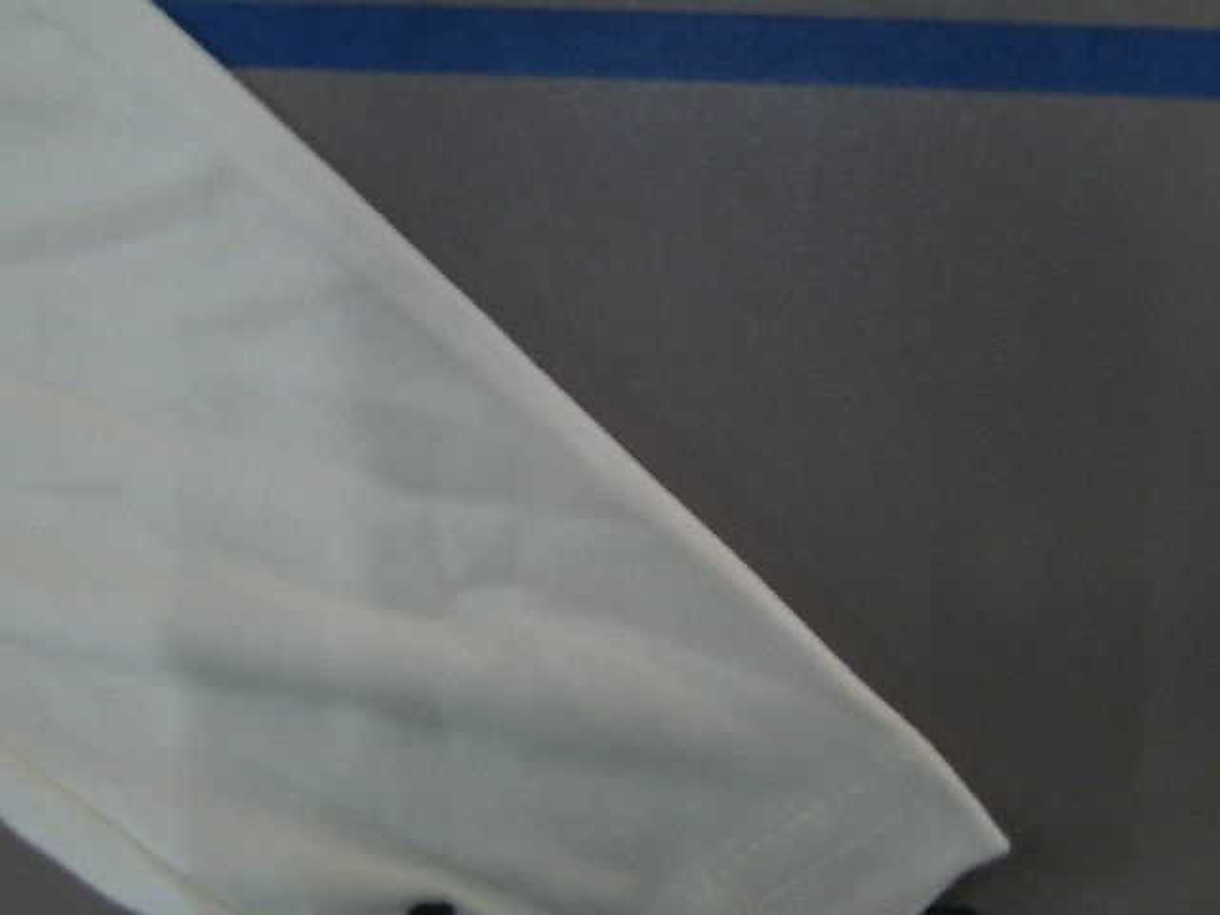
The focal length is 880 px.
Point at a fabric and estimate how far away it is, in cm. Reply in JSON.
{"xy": [366, 639], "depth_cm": 14.0}
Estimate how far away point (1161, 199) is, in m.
0.13
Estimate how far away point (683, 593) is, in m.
0.14
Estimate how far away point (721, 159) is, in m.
0.13
